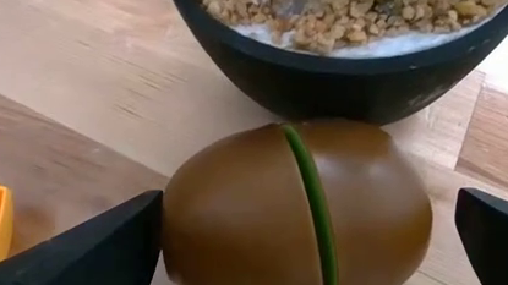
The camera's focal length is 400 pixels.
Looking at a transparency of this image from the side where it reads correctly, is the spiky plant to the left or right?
Right
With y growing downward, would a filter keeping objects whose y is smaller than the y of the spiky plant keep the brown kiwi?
No
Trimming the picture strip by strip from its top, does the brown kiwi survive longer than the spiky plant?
Yes
